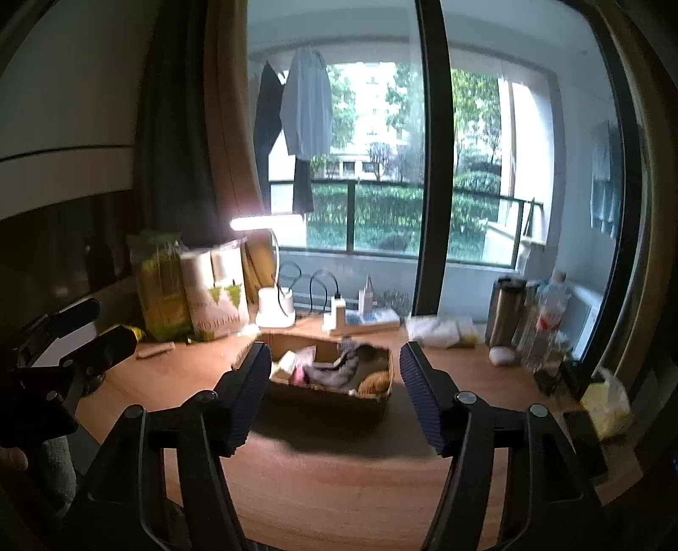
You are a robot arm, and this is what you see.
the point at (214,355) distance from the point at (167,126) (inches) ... 24.1
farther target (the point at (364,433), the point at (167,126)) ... point at (167,126)
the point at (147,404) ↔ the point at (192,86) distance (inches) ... 29.0
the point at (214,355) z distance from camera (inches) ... 20.3
